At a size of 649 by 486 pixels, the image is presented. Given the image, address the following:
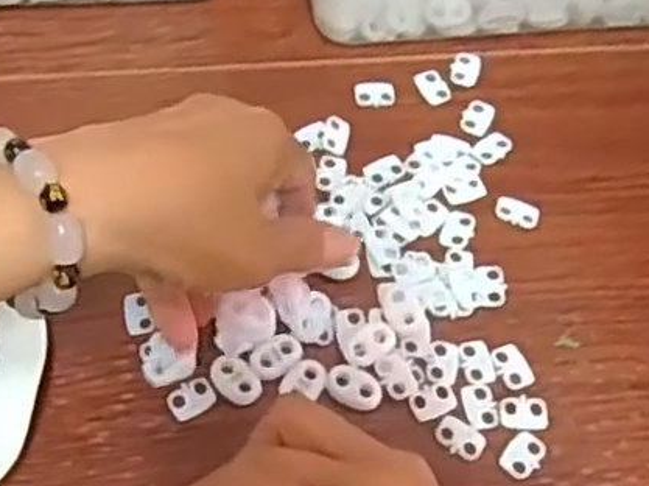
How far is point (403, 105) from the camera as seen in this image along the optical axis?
459 millimetres

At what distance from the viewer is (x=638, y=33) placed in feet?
1.62

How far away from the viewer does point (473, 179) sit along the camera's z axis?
44.0 cm

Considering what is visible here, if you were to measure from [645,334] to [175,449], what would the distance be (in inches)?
7.96

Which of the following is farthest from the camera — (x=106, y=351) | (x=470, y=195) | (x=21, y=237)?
(x=470, y=195)

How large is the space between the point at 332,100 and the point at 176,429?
0.18m

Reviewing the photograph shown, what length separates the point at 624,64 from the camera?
1.582 feet

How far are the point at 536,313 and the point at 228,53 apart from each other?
0.19 m

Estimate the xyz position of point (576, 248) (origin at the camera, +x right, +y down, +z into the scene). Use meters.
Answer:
(0.109, 0.003, 0.432)

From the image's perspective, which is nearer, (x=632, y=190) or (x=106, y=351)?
(x=106, y=351)

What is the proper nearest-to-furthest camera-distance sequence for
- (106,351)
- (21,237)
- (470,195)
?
(21,237), (106,351), (470,195)

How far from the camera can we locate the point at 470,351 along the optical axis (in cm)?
40.0

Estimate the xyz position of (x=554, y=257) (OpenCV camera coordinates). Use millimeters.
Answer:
(99, 7, 428)

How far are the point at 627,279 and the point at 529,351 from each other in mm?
60

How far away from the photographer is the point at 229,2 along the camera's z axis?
1.563ft

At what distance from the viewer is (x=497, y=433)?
15.13 inches

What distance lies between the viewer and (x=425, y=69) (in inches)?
18.54

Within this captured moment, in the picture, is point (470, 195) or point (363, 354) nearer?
point (363, 354)

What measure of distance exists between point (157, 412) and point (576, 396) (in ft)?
0.55

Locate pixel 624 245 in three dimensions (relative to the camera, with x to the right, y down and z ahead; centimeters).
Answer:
(13.0, 0.1, 43.8)

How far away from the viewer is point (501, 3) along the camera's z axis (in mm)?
474

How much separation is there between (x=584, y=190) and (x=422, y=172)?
0.07 meters
